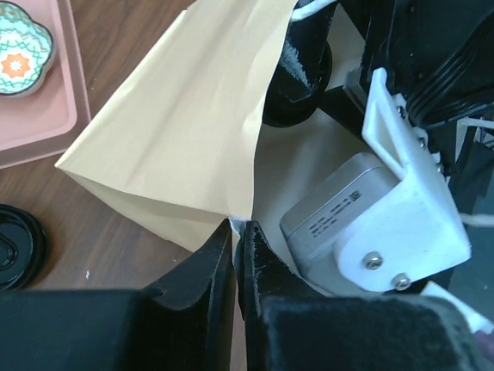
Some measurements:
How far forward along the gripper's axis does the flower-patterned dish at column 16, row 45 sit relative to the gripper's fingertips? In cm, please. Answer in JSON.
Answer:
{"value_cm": 25.7}
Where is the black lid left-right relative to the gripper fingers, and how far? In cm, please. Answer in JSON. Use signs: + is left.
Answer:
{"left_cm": 23.4}
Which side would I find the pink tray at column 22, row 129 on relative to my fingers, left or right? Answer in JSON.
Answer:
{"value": "left"}
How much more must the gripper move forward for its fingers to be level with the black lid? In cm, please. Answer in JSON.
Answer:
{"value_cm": 8.8}
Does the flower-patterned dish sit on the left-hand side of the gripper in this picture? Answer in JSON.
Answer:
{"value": true}
